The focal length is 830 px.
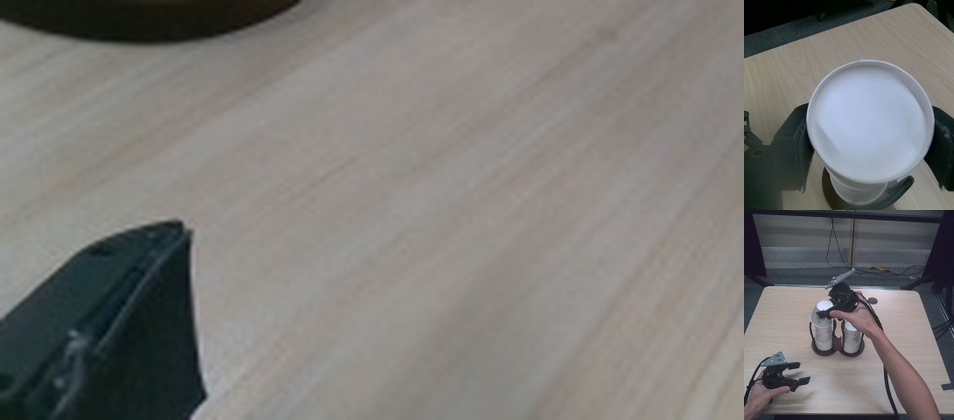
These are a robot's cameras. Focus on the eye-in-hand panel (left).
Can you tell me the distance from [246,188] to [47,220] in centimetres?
3.4

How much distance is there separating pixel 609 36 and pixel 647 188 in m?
0.05

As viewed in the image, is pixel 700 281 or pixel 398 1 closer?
pixel 700 281

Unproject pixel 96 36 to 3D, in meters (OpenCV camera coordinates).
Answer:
(-0.055, -0.035, 0.170)

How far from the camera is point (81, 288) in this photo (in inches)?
2.98

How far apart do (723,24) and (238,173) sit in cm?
15.6

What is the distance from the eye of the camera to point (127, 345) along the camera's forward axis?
7.4 cm

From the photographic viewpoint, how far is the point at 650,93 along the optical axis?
20.6cm

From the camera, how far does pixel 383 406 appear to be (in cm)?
13.6

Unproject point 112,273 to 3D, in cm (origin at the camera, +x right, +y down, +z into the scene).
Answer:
(-2.4, 0.6, 7.8)

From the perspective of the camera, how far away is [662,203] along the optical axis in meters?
0.18

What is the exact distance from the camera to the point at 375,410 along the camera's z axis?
0.14m

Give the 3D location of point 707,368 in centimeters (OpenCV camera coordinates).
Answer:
(6.5, 3.1, 15.6)

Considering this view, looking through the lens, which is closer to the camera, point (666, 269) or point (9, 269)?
point (9, 269)

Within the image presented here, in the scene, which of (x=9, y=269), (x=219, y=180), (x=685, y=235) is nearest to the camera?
(x=9, y=269)

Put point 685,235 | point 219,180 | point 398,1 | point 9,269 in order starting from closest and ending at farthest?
point 9,269
point 219,180
point 685,235
point 398,1

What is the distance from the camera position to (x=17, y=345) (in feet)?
0.22

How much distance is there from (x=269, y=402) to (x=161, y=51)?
0.264 feet

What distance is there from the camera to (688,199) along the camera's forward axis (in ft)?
0.60

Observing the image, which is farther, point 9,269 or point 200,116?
point 200,116

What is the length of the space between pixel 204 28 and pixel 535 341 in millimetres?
93

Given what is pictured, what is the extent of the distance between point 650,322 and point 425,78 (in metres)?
0.07

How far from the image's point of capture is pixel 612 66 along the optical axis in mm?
209
